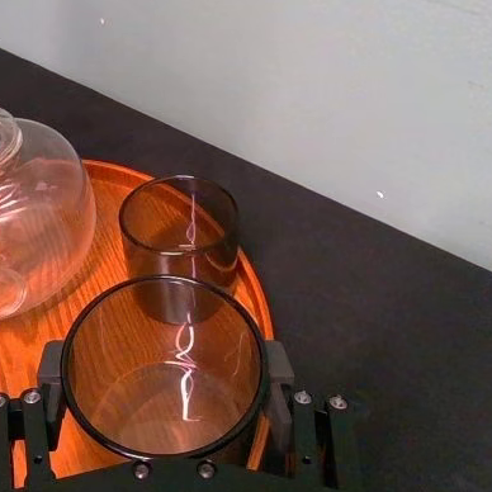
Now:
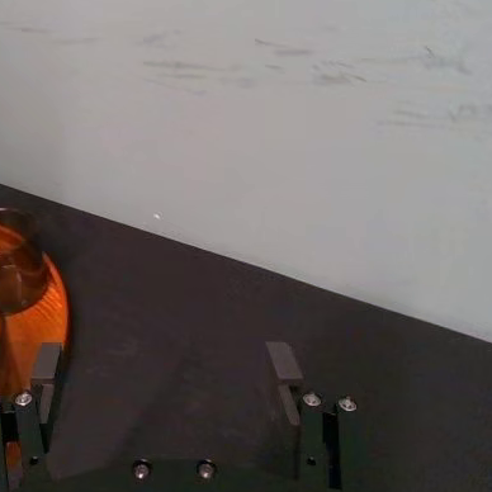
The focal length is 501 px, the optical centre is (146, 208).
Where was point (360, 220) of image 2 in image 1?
out of view
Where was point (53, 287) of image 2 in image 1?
[245, 288]
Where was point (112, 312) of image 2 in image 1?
[326, 339]
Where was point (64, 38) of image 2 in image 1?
out of view
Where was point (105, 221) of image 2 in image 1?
[302, 190]
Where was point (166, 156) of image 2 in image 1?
[422, 116]
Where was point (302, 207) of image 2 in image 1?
out of view
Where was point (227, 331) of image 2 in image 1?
out of view
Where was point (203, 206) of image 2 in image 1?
[467, 194]
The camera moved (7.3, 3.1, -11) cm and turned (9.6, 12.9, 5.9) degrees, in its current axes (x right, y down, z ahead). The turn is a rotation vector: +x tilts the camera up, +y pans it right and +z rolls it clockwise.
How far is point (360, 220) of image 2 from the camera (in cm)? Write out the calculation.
In image 1: out of view, so can't triangulate
Estimated depth ≈ 37.1 cm
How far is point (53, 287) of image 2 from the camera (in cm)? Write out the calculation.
In image 1: (245, 288)
Lens distortion: small
Without the rotation = (245, 288) rotated by (-9.6, -12.9, -5.9) degrees = (145, 370)
Parallax in x = 145 − 53 = 92 px
Pixels from centre = 145 − 146 = -1 px
Depth = (focal length × move right − pixels from centre × move ahead) ÷ parallax = (501 × 7.3 − (-1) × (-11)) ÷ 92 = (3657.3 − 11) ÷ 92 = 3646.3 ÷ 92 = 39.6 cm
